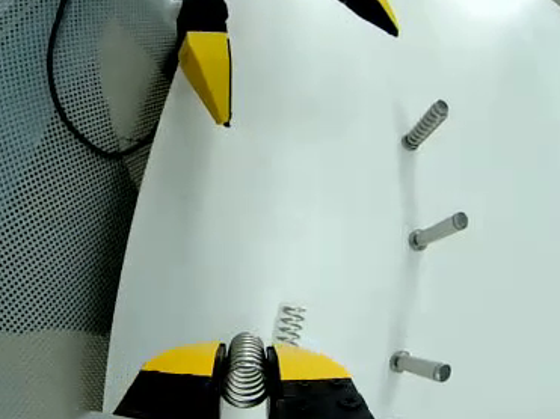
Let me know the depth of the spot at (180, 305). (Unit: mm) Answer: Maybe 202 mm.
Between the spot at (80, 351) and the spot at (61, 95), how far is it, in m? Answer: Best guess: 0.195 m.
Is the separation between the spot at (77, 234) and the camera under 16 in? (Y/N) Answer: Y
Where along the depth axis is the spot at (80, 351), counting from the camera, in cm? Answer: The camera is 19.3 cm from the spot at (80, 351).
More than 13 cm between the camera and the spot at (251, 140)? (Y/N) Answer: Y
